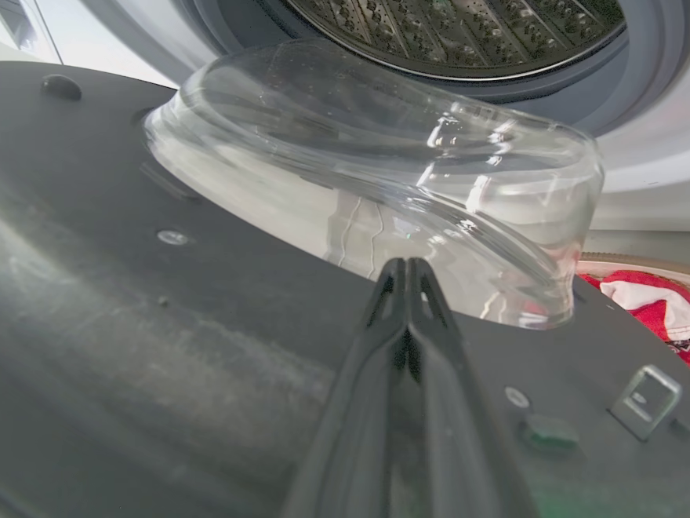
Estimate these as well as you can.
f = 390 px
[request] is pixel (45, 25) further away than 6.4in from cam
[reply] yep
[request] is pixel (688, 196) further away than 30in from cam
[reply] nope
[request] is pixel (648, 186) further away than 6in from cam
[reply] yep
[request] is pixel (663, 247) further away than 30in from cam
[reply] nope
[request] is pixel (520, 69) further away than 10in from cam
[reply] yep
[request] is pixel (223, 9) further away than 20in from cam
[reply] nope
